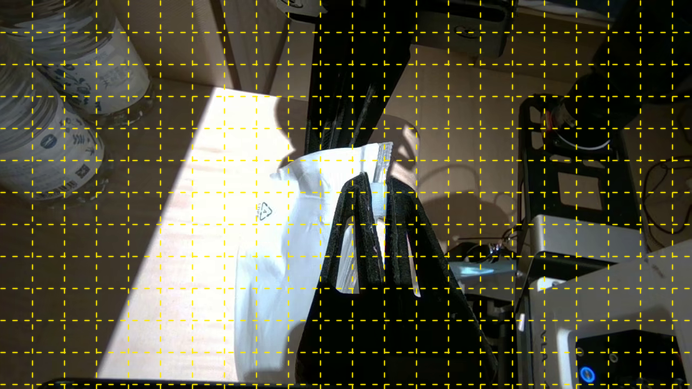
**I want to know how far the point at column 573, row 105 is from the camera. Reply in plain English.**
The camera sees the point at column 573, row 105 at a depth of 0.474 m.

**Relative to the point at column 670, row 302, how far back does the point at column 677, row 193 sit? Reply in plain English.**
The distance from the camera to the point at column 677, row 193 exceeds that to the point at column 670, row 302 by 1.016 m.

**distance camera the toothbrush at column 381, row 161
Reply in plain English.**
The depth of the toothbrush at column 381, row 161 is 0.123 m.

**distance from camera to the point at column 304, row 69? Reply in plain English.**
Seen from the camera, the point at column 304, row 69 lies at a depth of 1.340 m.

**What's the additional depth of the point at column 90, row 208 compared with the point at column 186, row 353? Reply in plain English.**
The point at column 90, row 208 is more remote from the camera than the point at column 186, row 353 by 0.041 m.

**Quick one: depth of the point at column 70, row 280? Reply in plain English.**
From where the picture was taken, the point at column 70, row 280 is about 0.250 m away.

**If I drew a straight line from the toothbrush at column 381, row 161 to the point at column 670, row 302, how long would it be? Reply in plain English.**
Measured in 3D, the distance from the toothbrush at column 381, row 161 to the point at column 670, row 302 is 0.259 m.

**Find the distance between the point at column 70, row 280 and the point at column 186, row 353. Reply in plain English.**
The 3D distance between the point at column 70, row 280 and the point at column 186, row 353 comes to 0.103 m.

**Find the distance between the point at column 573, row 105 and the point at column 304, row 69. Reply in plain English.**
The distance from the point at column 573, row 105 to the point at column 304, row 69 is 1.050 m.

